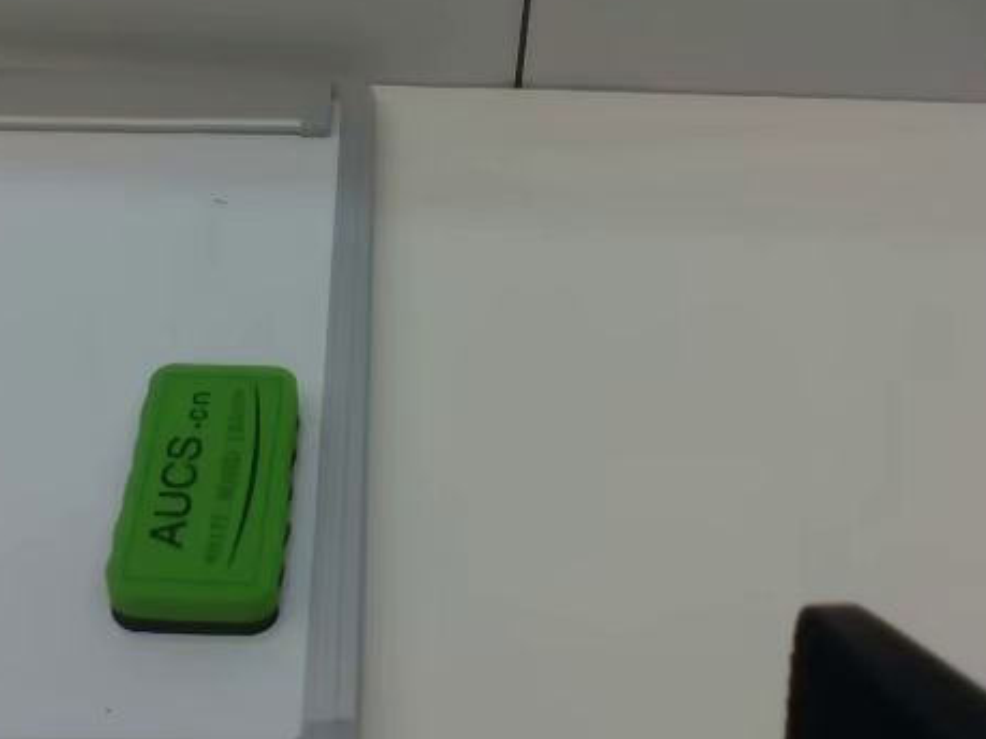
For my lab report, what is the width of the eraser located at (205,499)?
5.8 cm
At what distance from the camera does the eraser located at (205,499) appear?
44.8 cm
